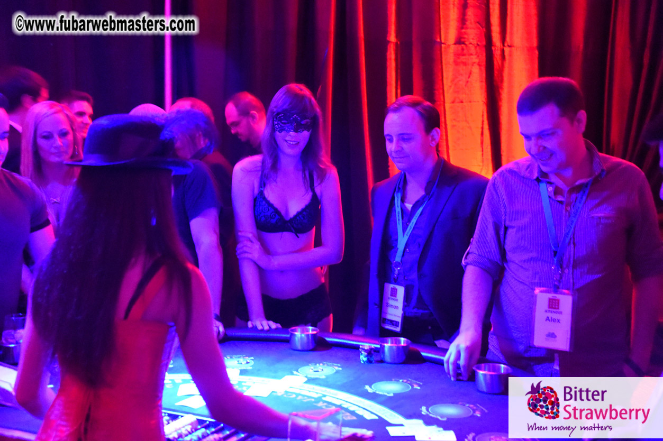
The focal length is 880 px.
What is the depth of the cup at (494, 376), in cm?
236.5
